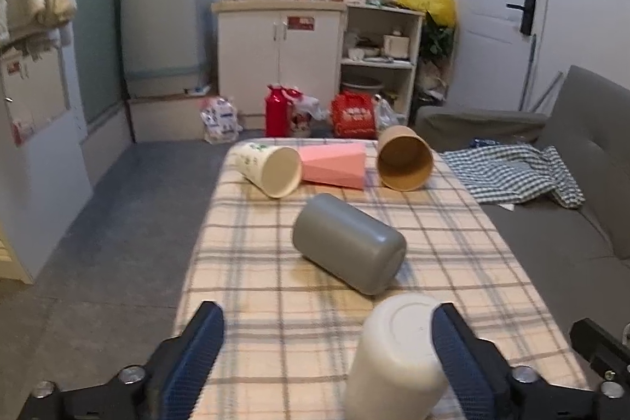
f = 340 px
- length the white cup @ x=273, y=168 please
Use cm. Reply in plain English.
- My estimate is 9.7 centimetres.
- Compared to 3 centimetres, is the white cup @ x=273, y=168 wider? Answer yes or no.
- Yes.
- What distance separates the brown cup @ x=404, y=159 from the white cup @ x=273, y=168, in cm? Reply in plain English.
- ~23.1 centimetres
